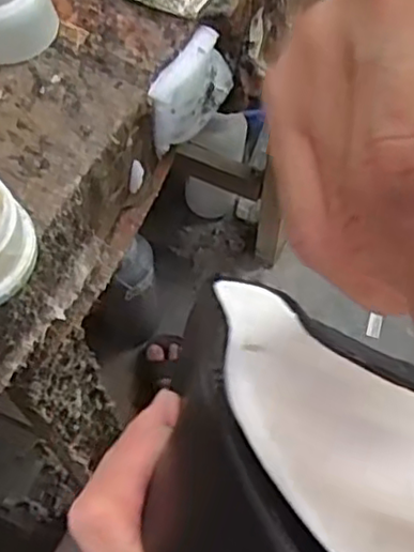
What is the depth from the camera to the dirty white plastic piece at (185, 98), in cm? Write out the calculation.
Edge pixels: (209, 27), (158, 155)
Physical size parallel to the image plane ≈ 10.9 cm
Size in the image = sqrt((209 - 158)^2 + (155 - 27)^2) = 138 px
Focal length ≈ 710 px
Distance from the camera = focal length * physical size / size in the image = 710 * 10.9 / 138 = 56.1 cm
